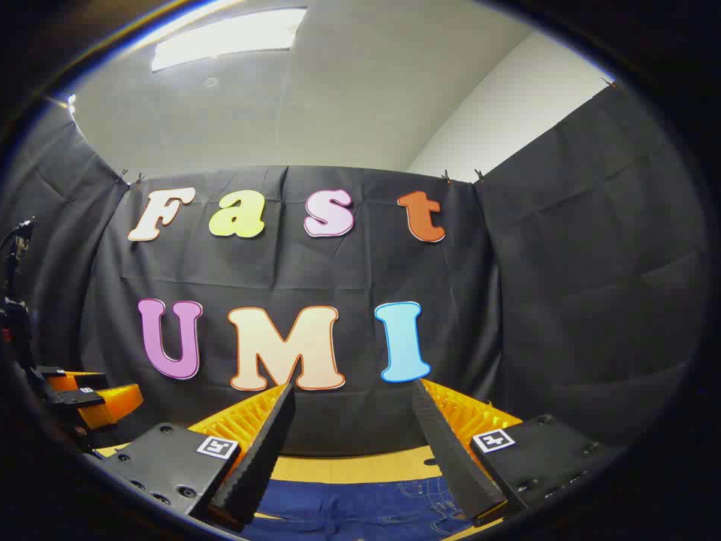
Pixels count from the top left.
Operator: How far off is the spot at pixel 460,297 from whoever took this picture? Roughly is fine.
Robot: 81 cm
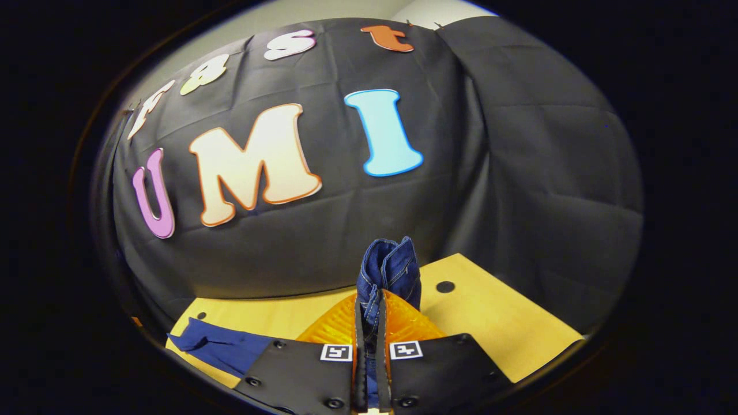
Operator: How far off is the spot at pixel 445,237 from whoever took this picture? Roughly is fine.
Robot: 59 cm
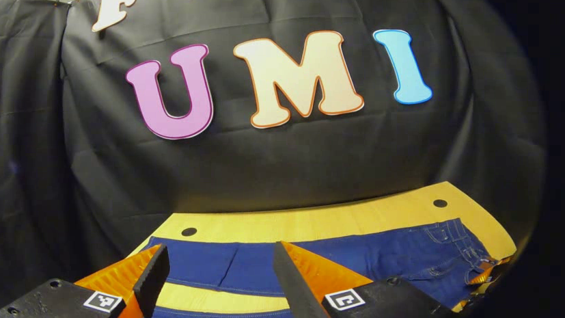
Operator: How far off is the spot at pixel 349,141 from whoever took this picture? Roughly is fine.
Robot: 59 cm
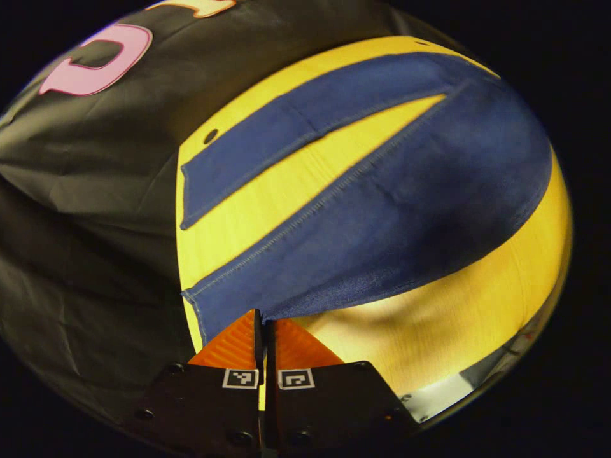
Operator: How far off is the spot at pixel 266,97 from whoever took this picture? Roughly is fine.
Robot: 34 cm
